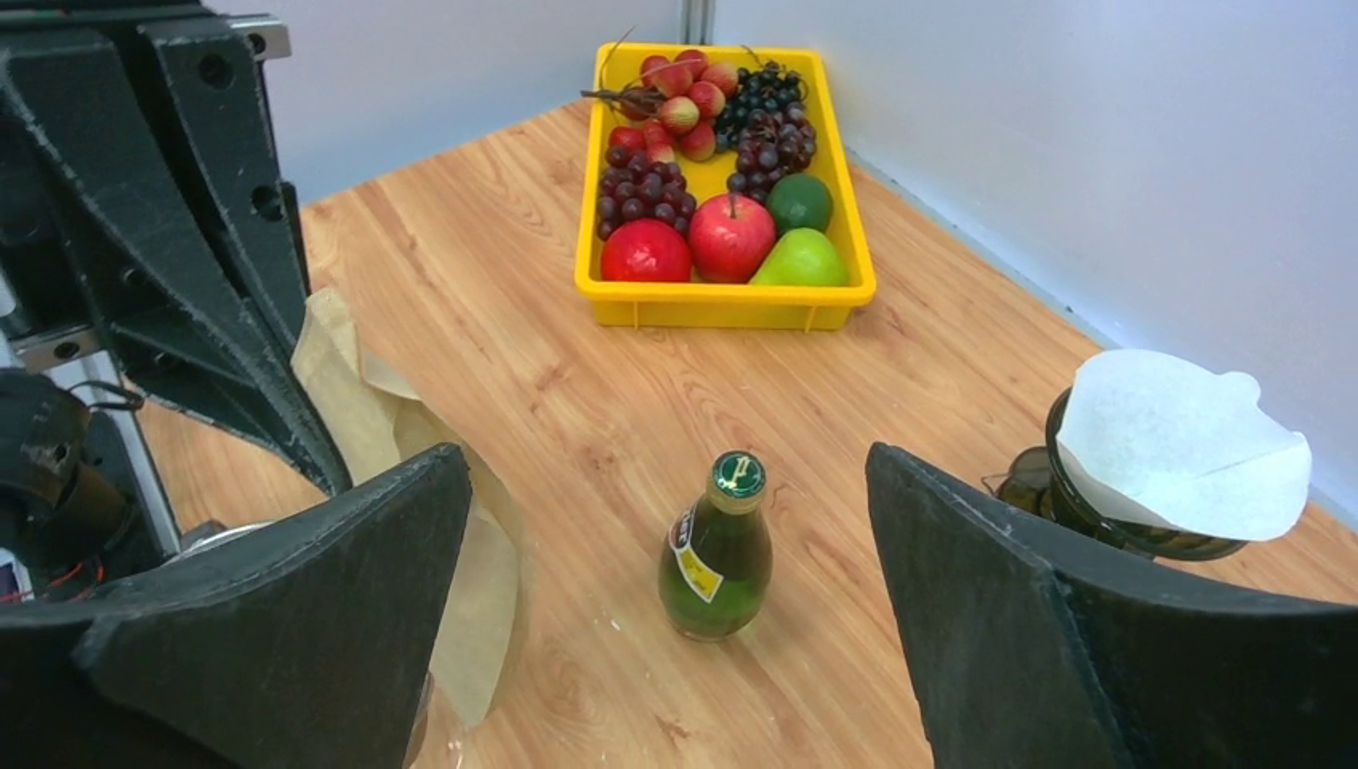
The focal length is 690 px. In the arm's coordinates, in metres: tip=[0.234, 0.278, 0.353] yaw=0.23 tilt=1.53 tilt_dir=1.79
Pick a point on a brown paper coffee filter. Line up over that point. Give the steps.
Brown paper coffee filter: at (383, 425)
Where the gripper would land: (631, 745)
Offset right in the picture ≈ -0.061 m
Offset up in the picture ≈ 0.012 m
Picture right, in the arm's axes = (cos(yaw), sin(yaw)) = (cos(0.23), sin(0.23)) = (0.974, 0.228)
Picture up, in the arm's axes = (-sin(yaw), cos(yaw)) = (-0.228, 0.974)
Move = offset right × picture right + offset up × picture up = -0.061 × (0.974, 0.228) + 0.012 × (-0.228, 0.974) = (-0.062, -0.002) m
New position = tip + move = (0.234, 0.278) + (-0.062, -0.002) = (0.172, 0.276) m
Length of the move = √((-0.062)² + (-0.002)²) = 0.062 m
Already lined up (within 0.02 m)? 0.062 ≥ 0.02, so no
